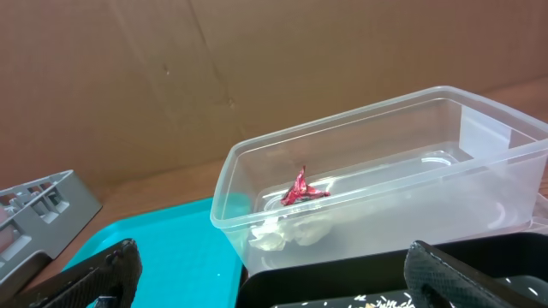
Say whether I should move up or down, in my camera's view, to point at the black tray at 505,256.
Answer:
down
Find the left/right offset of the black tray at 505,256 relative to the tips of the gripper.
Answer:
19.9 cm to the right
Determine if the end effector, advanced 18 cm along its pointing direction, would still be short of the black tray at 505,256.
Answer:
no
